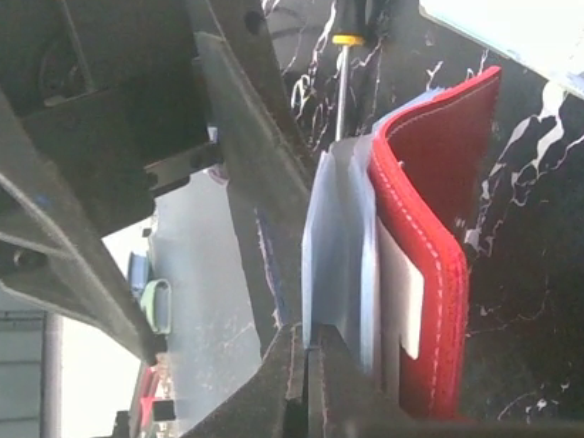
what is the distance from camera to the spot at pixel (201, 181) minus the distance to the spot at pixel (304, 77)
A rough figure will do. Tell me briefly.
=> 29 centimetres, approximately.
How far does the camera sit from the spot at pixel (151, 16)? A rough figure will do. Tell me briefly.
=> It's 20 centimetres away.
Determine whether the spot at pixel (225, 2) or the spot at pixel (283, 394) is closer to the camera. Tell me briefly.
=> It's the spot at pixel (283, 394).
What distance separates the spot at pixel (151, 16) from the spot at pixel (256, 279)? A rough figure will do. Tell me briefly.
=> ~33 centimetres
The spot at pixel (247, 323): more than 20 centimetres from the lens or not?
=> yes
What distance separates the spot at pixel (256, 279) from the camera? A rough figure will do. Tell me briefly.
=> I'd estimate 52 centimetres.
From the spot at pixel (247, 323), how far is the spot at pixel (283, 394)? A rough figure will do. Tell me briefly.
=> Best guess: 45 centimetres.
